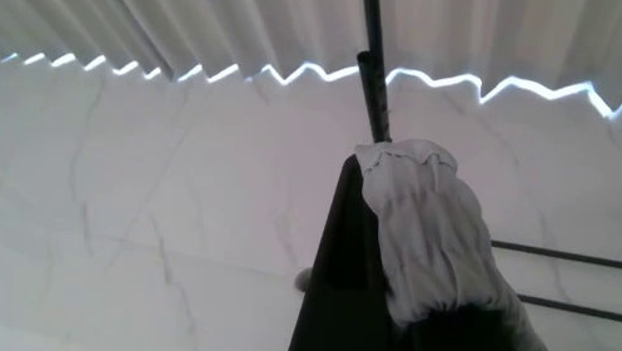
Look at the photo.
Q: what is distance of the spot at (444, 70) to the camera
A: It's 145.4 centimetres away.
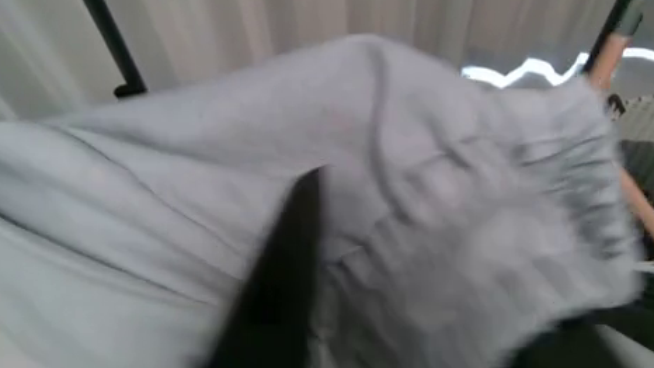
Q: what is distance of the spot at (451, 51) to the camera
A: It's 148.2 centimetres away.
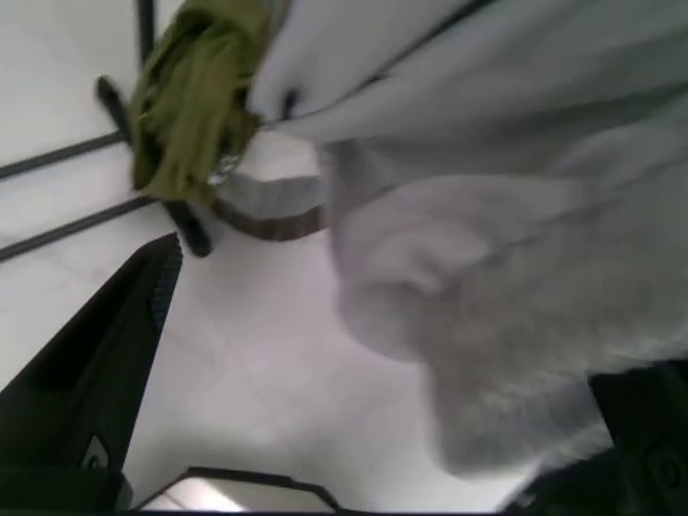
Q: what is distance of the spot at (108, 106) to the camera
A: It's 85.1 centimetres away.
